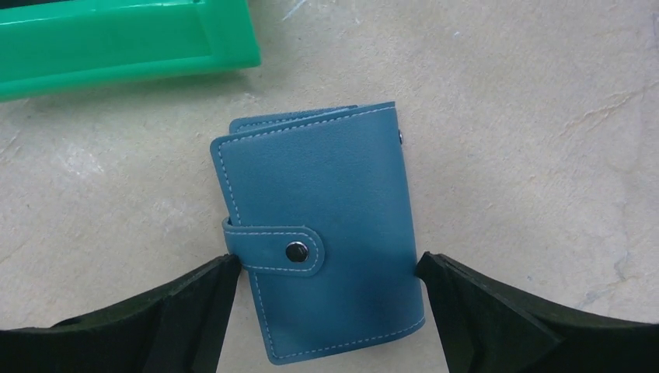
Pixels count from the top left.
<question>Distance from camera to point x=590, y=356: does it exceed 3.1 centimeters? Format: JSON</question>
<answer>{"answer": true}</answer>
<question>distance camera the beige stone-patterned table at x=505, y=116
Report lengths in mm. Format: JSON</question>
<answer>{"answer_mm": 160}</answer>
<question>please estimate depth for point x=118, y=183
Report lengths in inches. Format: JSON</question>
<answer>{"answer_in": 6.0}</answer>
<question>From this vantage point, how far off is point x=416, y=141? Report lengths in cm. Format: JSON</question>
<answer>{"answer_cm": 15.9}</answer>
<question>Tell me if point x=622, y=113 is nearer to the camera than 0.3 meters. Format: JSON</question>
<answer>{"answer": true}</answer>
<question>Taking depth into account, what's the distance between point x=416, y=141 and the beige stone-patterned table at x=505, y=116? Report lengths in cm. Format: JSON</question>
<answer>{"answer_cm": 4.4}</answer>
